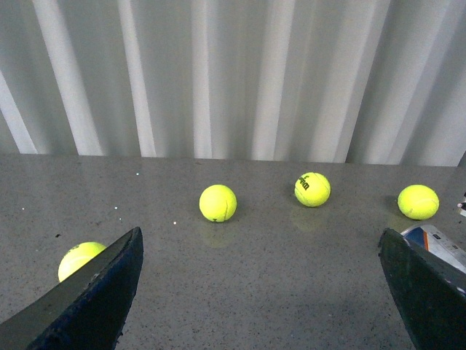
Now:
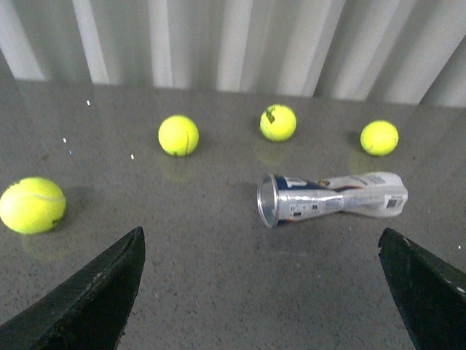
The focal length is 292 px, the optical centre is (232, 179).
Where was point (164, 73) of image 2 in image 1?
[205, 146]
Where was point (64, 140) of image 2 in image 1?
[115, 208]
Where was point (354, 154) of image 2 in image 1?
[393, 219]
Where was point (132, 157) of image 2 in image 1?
[174, 223]
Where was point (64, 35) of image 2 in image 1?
[122, 118]
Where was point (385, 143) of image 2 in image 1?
[425, 206]
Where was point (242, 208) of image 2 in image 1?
[280, 275]
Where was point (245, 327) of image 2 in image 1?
out of view
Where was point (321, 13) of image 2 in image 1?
[347, 89]
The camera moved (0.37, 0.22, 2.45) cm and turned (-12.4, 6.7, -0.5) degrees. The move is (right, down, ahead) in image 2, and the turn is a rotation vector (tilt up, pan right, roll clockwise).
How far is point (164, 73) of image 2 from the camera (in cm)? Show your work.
Match in image 1: (205, 146)
Lens distortion: small
With the camera's turn undone = (205, 146) rotated by (12.4, -6.7, 0.5) degrees = (168, 78)
Disparity in y = 78 − 73 = 5 px, too small to triangulate
Depth by eye ≈ 63.9 cm
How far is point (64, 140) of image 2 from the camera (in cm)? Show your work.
Match in image 1: (115, 208)
Lens distortion: small
With the camera's turn undone = (115, 208) rotated by (12.4, -6.7, 0.5) degrees = (73, 143)
Disparity in x = 73 − 64 = 9 px, too small to triangulate
Depth by eye ≈ 49.2 cm
